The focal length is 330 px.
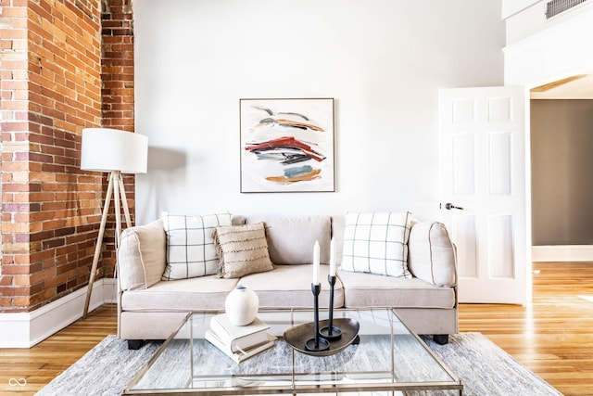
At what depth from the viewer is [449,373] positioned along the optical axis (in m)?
1.18

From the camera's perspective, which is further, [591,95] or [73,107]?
[591,95]

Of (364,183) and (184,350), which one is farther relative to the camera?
(364,183)

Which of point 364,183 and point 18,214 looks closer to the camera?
point 18,214

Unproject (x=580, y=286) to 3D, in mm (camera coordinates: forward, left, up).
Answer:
(3484, -3008, -932)

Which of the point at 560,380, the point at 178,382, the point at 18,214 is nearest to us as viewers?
the point at 178,382

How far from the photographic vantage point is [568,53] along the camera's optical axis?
8.53 feet

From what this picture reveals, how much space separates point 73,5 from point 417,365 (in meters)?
3.53

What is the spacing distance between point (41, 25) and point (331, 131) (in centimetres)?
237

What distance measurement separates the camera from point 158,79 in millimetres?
3109

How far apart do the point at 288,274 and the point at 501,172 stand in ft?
7.05

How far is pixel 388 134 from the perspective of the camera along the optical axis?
3.13m

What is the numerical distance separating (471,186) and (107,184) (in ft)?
11.1

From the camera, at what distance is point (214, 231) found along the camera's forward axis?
2.46m

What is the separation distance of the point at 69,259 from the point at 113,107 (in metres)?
1.44

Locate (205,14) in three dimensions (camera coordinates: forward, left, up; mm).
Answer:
(3098, 859, 1727)

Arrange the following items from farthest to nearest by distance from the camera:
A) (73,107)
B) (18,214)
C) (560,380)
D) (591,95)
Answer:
(591,95) > (73,107) > (18,214) > (560,380)

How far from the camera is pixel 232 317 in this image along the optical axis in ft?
4.80

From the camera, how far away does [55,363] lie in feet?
6.57

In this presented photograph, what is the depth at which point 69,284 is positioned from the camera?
104 inches

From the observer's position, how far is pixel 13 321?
2205mm

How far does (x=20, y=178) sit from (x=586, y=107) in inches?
264

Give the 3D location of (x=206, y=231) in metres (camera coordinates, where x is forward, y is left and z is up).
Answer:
(2.45, 0.67, -0.25)
